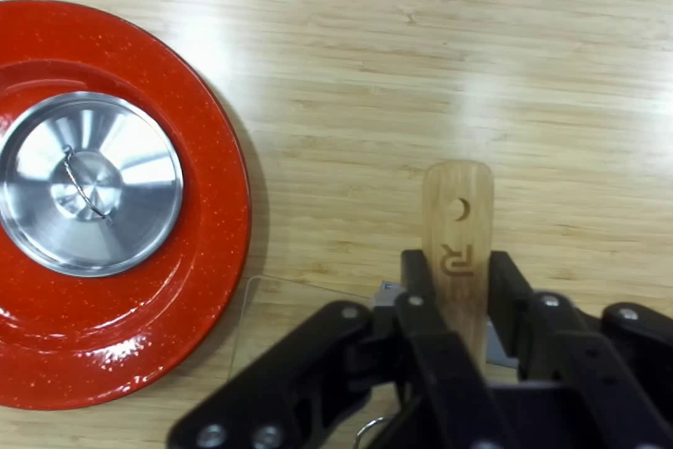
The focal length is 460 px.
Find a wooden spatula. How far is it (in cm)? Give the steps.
Location: (458, 186)
Edge pixels: (427, 262), (488, 264)
Span in pixels = √((488 − 427)² + (264 − 262)²) = 61 px
True span ≈ 2.2 cm
Depth = focal length × true span ÷ span in pixels = 460 × 2.2 ÷ 61 = 16.6 cm
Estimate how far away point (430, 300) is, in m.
0.128
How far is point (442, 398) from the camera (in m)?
0.081
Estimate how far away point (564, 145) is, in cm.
32.1
